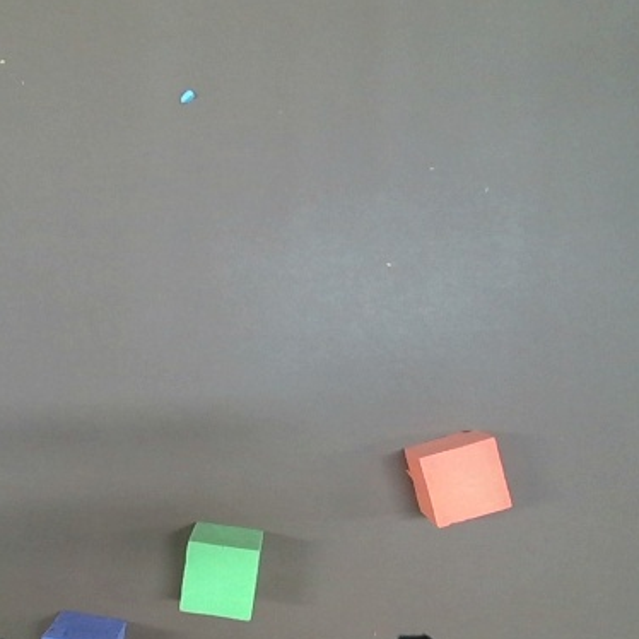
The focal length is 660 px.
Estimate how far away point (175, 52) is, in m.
0.550
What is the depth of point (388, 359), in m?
0.569
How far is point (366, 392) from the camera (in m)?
0.572
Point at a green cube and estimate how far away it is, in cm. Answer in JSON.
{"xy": [222, 552], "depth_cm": 53.1}
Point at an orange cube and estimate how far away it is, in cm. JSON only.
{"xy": [458, 479], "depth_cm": 51.6}
